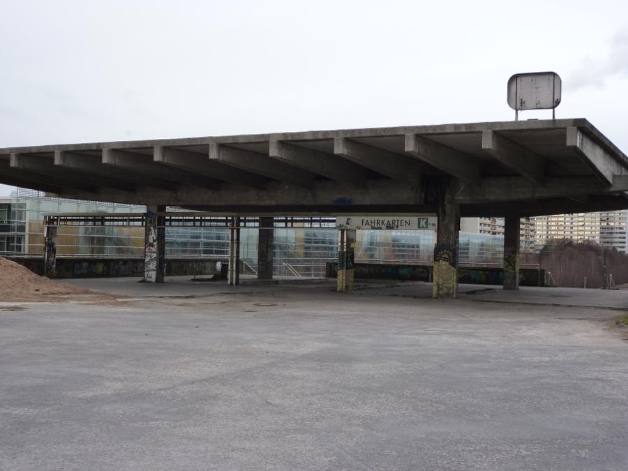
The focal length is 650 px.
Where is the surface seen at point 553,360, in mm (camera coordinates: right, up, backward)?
(3650, -1902, -9852)

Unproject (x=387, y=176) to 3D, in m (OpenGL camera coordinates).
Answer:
(3.14, 2.50, -27.58)

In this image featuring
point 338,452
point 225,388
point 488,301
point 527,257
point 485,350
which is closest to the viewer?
point 338,452

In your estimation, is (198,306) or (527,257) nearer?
(198,306)

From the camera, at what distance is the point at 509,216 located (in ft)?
125

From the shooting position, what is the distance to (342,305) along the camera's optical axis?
21703 mm

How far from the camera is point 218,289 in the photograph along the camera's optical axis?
93.5 feet

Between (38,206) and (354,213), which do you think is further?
(38,206)

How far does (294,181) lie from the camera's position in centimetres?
2791

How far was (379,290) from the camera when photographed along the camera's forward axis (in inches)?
1237

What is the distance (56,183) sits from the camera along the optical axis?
34.2 meters

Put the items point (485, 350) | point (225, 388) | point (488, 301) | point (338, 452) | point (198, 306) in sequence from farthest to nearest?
point (488, 301), point (198, 306), point (485, 350), point (225, 388), point (338, 452)

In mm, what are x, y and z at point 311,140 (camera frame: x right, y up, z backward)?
(-83, 3241, -22094)

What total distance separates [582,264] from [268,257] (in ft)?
67.1

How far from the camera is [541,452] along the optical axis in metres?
5.12

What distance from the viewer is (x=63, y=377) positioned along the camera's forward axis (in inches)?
302

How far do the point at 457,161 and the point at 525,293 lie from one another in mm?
12073

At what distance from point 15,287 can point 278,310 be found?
8.78 metres

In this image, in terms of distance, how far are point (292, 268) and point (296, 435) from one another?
1743 inches

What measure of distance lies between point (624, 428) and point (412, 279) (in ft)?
129

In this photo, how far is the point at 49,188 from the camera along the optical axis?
36.0m

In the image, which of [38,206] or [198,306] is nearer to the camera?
[198,306]

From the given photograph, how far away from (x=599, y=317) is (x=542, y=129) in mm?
5780
